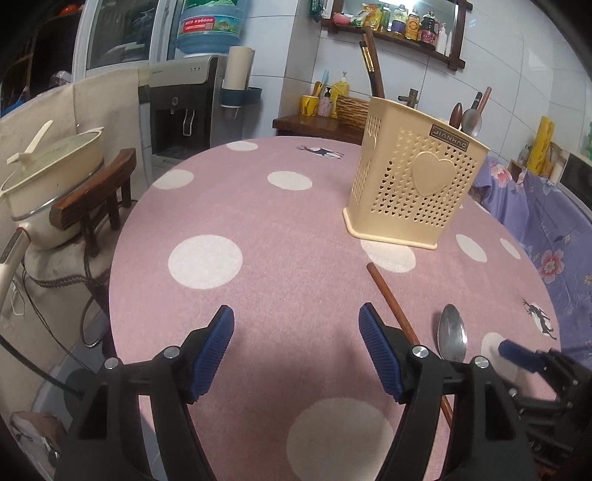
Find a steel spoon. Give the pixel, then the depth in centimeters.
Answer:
(452,333), 14.9 centimeters

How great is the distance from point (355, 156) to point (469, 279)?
405 mm

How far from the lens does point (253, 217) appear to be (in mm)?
256

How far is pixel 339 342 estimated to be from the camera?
0.155 m

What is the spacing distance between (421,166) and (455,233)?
19.9 cm

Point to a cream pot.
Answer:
(51, 174)

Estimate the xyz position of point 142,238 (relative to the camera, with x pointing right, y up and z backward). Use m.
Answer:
(-0.164, 0.010, -0.200)

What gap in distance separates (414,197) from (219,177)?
274 millimetres

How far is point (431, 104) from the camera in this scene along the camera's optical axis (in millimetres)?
874

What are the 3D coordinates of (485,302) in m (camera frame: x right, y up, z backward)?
(0.236, -0.068, -0.203)

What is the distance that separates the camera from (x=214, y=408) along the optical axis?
0.105 meters

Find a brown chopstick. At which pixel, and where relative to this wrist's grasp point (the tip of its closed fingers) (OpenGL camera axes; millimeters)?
(392, 303), offset (85, -14, -55)

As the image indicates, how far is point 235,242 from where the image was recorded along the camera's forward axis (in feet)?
0.722

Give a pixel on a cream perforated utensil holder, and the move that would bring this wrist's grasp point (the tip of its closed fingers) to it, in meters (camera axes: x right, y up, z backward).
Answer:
(414, 185), offset (0.123, 0.100, -0.077)

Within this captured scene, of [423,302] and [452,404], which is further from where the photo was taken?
[423,302]

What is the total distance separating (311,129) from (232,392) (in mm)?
857

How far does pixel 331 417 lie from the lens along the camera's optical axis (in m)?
0.112

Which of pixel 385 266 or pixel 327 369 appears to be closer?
pixel 327 369

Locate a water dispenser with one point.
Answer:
[181, 103]

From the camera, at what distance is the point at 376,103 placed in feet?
0.602

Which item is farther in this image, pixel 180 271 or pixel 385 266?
pixel 385 266

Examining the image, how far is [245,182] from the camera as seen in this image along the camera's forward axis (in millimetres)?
321
